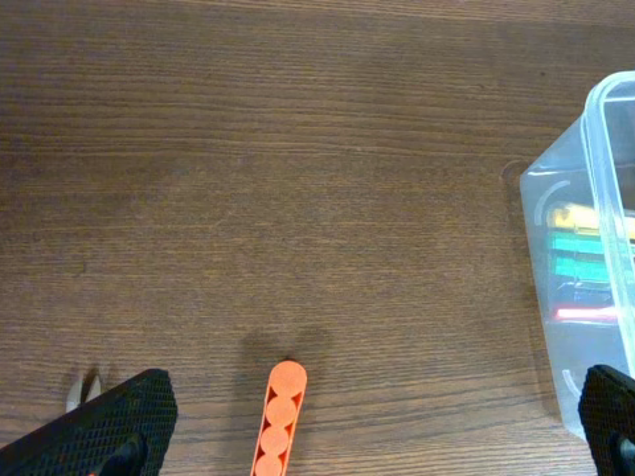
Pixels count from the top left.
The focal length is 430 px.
- What is the current distance between the fingertips and the orange strip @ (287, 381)?
a: 25cm
b: 14cm
- b
